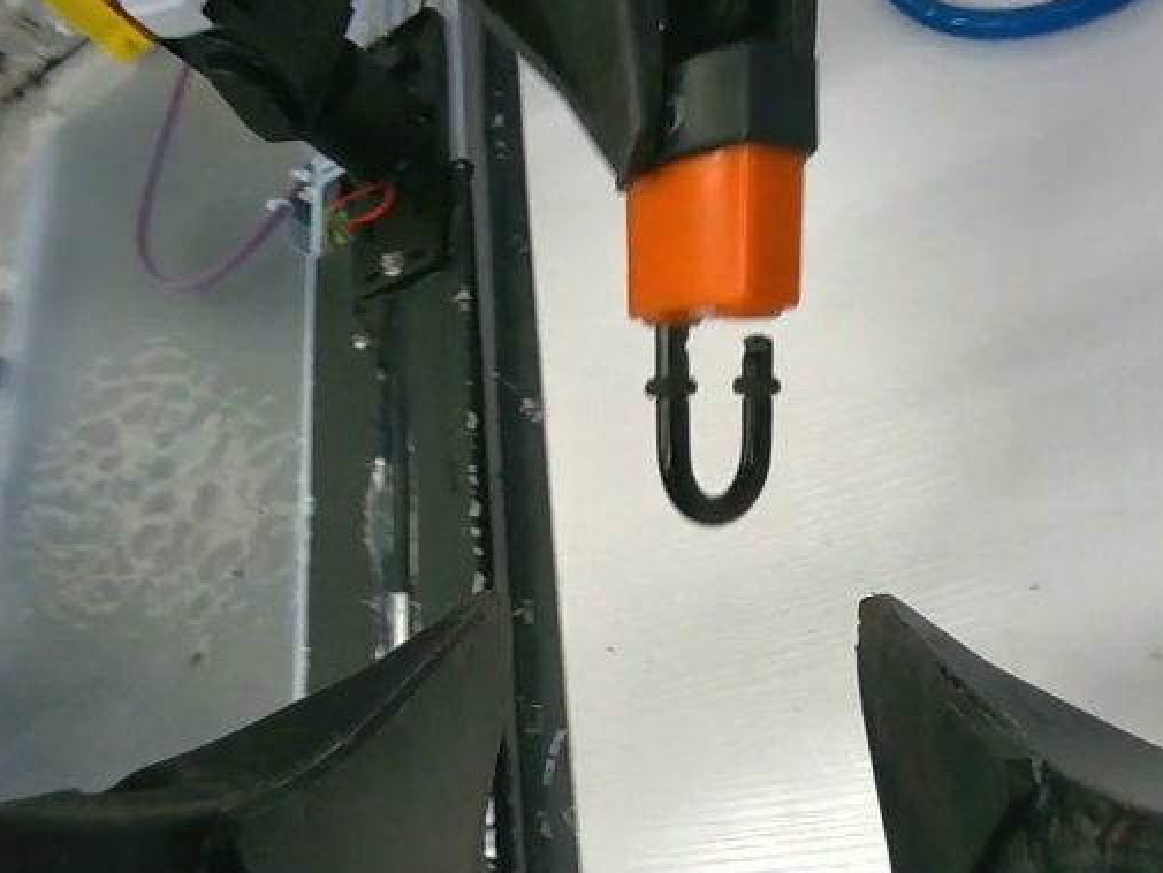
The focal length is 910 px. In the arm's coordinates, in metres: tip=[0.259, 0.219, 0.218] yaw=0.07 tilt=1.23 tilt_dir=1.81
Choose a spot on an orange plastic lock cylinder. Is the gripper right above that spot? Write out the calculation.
Orange plastic lock cylinder: at (712, 217)
Where the gripper would land: (938, 719)
Offset right in the image ≈ 0.014 m, after correcting for the viewing angle (in raw pixels, the point is left of the landing spot)
Offset up in the image ≈ 0.063 m
Image right, in the arm's axes = (cos(yaw), sin(yaw)) = (cos(0.07), sin(0.07)) = (0.998, 0.070)
Image up, in the arm's axes = (-sin(yaw), cos(yaw)) = (-0.070, 0.998)
Move = offset right · image right + offset up · image up = 0.014 · (0.998, 0.070) + 0.063 · (-0.070, 0.998) = (0.010, 0.064) m
Goal = tip + move = (0.259, 0.219) + (0.010, 0.064) = (0.269, 0.283) m
Length of the move = √(0.010² + 0.064²) = 0.065 m
Lined up (within 0.02 m)? 0.065 ≥ 0.02, so no
